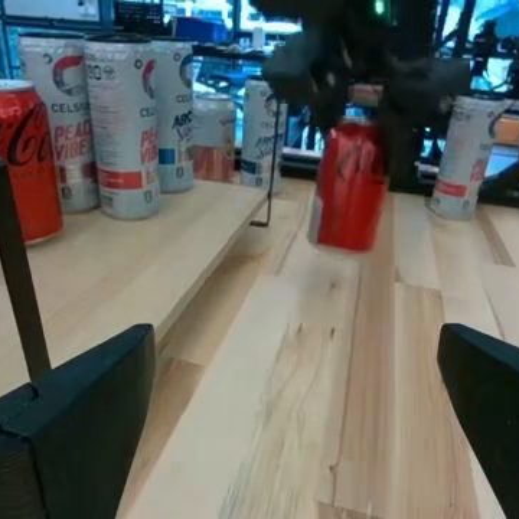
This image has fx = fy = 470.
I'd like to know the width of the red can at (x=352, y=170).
6 cm
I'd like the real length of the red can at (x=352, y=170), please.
11 cm
